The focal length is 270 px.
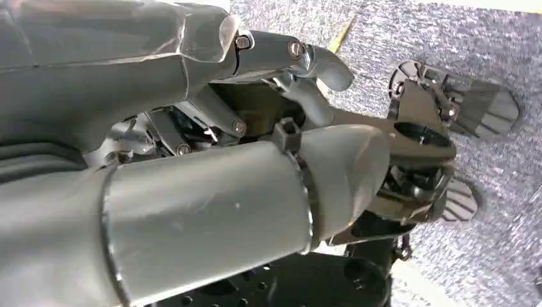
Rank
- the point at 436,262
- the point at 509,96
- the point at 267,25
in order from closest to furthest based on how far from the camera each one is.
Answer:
1. the point at 509,96
2. the point at 436,262
3. the point at 267,25

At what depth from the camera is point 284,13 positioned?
0.689 metres

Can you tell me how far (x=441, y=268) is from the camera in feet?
1.664

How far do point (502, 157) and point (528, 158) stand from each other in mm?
28

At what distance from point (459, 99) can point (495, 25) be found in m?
0.104

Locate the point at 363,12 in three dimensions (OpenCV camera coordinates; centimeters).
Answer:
(16.7, -27.2, 52.0)

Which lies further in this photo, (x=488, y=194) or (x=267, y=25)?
(x=267, y=25)

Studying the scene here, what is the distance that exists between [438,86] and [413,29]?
11.0 cm

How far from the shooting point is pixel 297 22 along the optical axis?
0.661 m

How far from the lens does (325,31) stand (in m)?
0.599

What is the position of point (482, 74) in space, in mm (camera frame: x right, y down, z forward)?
(300, -117, 393)

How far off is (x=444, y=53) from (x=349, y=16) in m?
0.203

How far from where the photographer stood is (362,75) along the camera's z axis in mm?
553

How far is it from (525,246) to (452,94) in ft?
0.822

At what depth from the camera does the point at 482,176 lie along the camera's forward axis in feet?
1.410

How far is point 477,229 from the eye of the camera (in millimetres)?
448

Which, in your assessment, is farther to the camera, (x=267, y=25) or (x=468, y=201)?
(x=267, y=25)

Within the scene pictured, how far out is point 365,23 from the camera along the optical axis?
520 millimetres

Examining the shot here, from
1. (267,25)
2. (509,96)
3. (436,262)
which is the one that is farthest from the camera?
(267,25)

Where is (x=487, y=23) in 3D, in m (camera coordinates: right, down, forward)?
(0.293, -0.182, 0.375)

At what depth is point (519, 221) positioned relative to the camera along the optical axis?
40.4cm

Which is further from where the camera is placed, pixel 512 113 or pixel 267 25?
pixel 267 25

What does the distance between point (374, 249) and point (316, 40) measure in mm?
491
